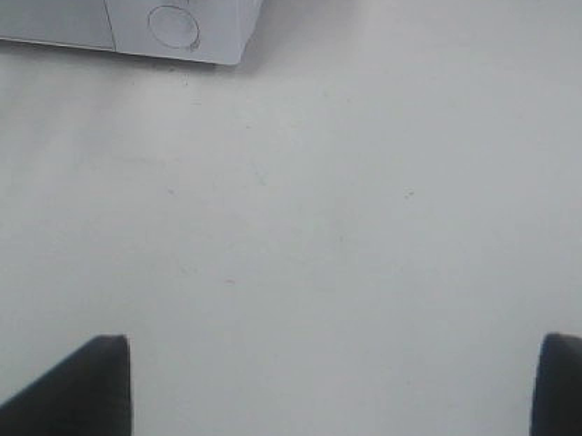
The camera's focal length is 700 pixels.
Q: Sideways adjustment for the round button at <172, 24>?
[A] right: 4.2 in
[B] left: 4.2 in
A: [B] left: 4.2 in
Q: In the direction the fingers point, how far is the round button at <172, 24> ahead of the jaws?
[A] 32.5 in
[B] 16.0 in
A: [B] 16.0 in
